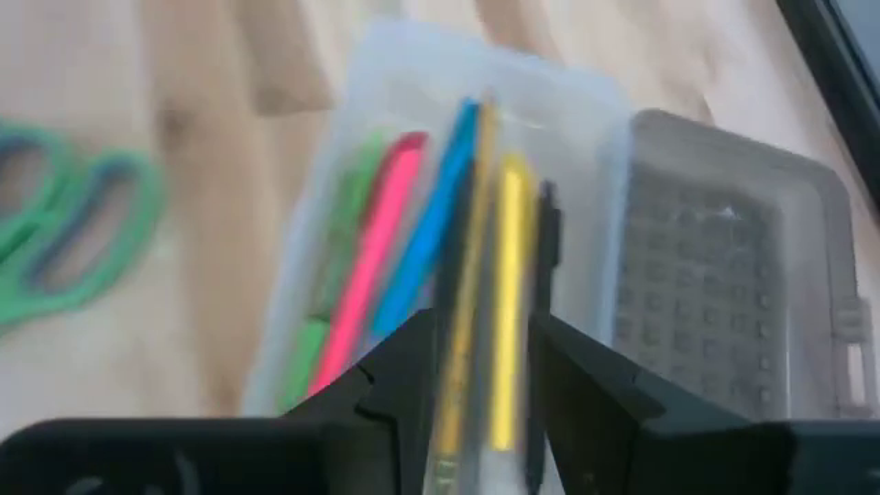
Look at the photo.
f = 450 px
If the green-handled scissors at column 41, row 228 stays put, which way does the pink highlighter at column 404, row 156 go to reach it, right or left? left
Would going 5 in forward take the gripper's fingertips beyond the green-handled scissors at column 41, row 228? (yes/no) yes
Should the gripper move up or down in the image if it needs to get away from the pink highlighter at column 404, row 156? down
